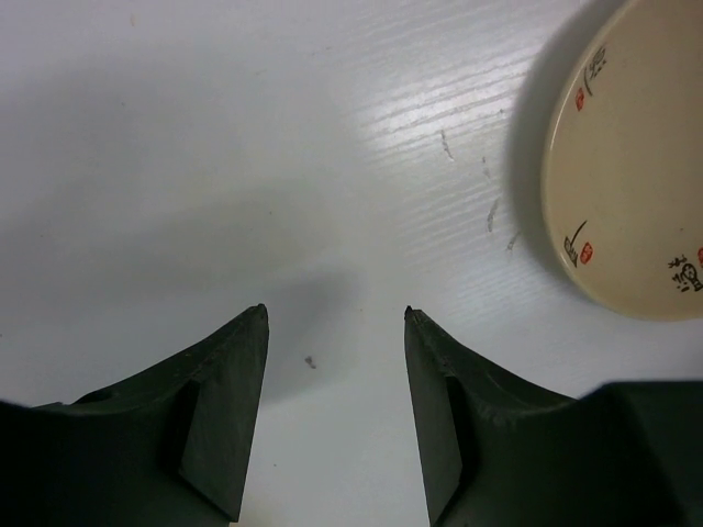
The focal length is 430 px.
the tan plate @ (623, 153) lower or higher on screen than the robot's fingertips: Higher.
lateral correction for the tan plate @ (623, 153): Right: 12.5 cm.
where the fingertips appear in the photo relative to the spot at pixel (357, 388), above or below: Above.
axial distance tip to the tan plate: 7.5 cm.
